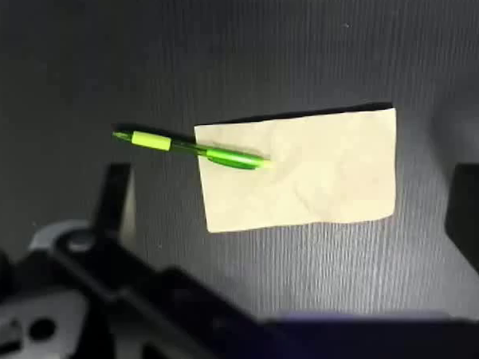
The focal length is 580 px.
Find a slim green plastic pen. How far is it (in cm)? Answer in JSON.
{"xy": [236, 159], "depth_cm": 49.6}
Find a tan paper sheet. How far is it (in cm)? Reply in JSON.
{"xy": [324, 183], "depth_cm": 50.8}
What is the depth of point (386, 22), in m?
0.451
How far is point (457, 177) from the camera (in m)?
0.155
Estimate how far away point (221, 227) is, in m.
0.533
